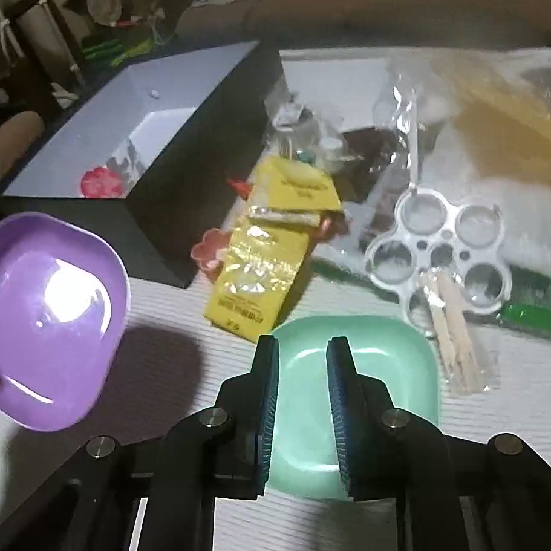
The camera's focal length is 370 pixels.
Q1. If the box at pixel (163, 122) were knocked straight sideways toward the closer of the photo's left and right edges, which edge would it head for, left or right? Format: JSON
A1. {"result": "left"}

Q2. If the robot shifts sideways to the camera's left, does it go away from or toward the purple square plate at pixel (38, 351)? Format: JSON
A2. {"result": "toward"}

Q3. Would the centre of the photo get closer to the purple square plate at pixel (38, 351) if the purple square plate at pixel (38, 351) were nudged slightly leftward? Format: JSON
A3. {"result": "no"}

